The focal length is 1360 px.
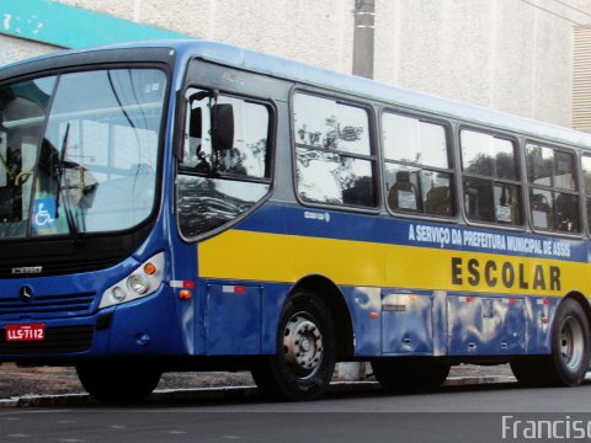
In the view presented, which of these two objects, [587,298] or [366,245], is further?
[587,298]

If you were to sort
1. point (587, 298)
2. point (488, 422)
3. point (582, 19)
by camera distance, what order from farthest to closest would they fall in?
point (582, 19) > point (587, 298) > point (488, 422)

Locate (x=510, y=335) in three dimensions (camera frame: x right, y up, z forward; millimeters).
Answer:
(2496, -1323, 15820)

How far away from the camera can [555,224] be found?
1690 cm

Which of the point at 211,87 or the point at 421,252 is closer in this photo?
the point at 211,87

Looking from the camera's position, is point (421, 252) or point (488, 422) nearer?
point (488, 422)

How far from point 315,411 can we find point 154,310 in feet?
5.18

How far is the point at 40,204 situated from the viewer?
11.7m

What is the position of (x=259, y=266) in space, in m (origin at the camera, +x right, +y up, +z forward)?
(-0.32, -0.40, 12.18)

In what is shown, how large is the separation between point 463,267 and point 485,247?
0.55 meters

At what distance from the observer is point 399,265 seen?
14.1 m

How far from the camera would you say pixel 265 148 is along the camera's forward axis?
12416 mm

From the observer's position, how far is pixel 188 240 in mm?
11420

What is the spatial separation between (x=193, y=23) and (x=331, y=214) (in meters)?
8.90

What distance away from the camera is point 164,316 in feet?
36.7

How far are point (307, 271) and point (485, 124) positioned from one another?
414 centimetres

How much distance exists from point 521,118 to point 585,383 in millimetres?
3928

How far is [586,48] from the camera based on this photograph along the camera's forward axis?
33799 mm

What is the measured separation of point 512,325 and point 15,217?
21.5 ft

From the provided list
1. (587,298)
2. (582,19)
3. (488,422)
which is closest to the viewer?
(488,422)

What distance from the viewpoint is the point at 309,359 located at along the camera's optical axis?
42.0 ft

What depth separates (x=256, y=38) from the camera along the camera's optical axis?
22.6m

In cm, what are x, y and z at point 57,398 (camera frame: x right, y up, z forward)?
(-230, -170, 1316)
